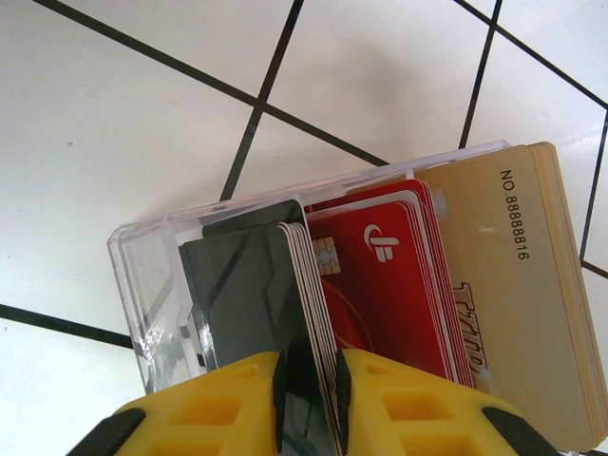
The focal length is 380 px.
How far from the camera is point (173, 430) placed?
2.32 inches

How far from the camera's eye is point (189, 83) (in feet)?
0.46

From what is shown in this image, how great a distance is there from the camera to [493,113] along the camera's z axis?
194mm

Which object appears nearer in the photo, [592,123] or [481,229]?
[481,229]

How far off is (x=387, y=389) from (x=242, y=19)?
0.14 m

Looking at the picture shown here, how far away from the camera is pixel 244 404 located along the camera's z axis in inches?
2.60

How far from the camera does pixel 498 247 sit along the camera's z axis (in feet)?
0.35

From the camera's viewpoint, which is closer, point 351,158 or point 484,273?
point 484,273

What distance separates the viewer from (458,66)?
18.7 cm

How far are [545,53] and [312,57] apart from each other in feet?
0.48

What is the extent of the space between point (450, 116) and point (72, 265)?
6.88 inches

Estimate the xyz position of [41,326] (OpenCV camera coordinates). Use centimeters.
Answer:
(-8.5, 3.0, 12.0)

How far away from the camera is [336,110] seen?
0.530 feet

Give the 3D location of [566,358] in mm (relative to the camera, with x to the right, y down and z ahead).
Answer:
(75, 36, 107)

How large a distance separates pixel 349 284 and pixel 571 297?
0.06 metres

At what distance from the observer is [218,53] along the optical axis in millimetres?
144

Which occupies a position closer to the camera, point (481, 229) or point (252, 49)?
point (481, 229)
